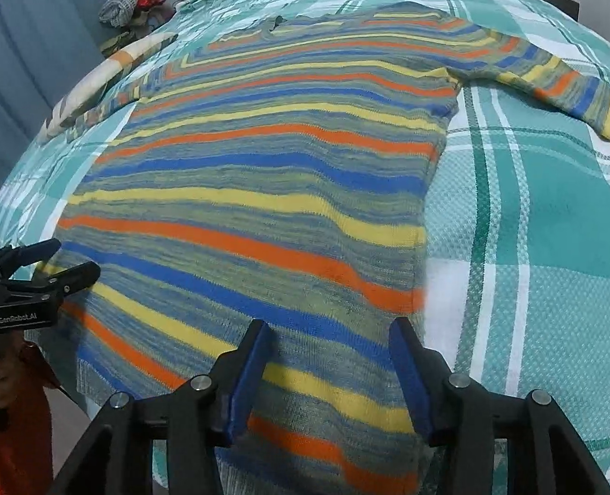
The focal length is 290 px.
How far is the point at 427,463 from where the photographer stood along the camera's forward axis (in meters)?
0.078

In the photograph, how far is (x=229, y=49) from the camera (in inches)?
12.89

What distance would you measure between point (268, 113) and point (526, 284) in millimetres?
191

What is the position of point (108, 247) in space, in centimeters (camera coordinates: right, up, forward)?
(-14.0, 0.0, 17.2)

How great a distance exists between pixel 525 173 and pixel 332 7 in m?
0.430

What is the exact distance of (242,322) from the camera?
0.119 metres

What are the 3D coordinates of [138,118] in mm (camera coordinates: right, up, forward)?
(-203, 155, 283)

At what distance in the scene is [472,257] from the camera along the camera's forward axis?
106 mm

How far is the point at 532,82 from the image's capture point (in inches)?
6.04

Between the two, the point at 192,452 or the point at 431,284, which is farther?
the point at 431,284

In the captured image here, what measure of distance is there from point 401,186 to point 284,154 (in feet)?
0.229

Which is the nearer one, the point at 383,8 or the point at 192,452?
the point at 192,452

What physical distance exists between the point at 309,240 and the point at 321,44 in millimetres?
241

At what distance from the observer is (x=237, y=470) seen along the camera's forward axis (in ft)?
0.302

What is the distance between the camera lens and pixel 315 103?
0.607ft

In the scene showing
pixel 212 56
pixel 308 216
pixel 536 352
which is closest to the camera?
pixel 536 352

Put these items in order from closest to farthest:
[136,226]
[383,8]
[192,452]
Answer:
[192,452] → [136,226] → [383,8]

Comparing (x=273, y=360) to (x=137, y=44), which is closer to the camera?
(x=273, y=360)

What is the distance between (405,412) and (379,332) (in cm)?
3.3

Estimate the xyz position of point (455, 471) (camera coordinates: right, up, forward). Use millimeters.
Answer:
(29, -46, 39)

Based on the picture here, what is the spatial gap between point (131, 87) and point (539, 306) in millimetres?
575

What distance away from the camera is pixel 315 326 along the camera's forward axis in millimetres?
109

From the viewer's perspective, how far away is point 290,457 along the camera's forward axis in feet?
0.296
